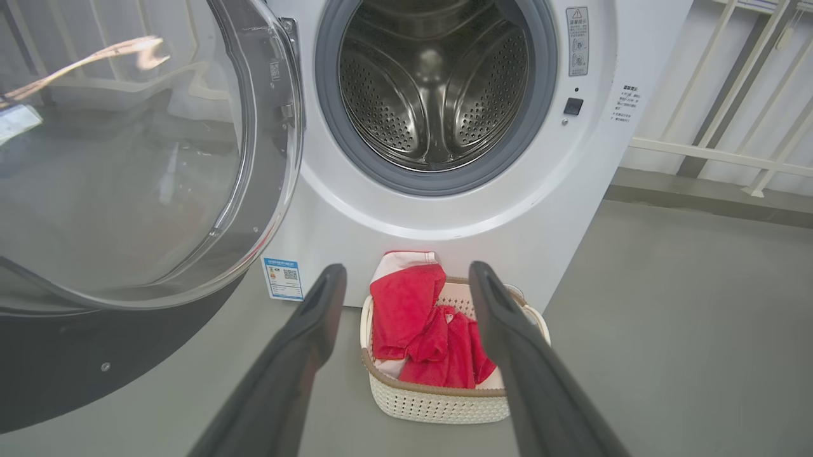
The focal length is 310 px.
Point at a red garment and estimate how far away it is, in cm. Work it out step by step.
Pixel: (404, 292)
Endpoints: (407, 268), (410, 343)
Apparent size = √((410 - 407)² + (343 - 268)²) = 75 px
Actual size ≈ 12.8 cm
Depth = focal length × actual size / apparent size = 310 × 12.8 / 75 = 52.9 cm
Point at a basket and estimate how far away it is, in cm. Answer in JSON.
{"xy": [413, 402], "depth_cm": 42.8}
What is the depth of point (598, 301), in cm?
75.2
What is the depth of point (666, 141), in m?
1.31
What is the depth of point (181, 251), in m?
0.30
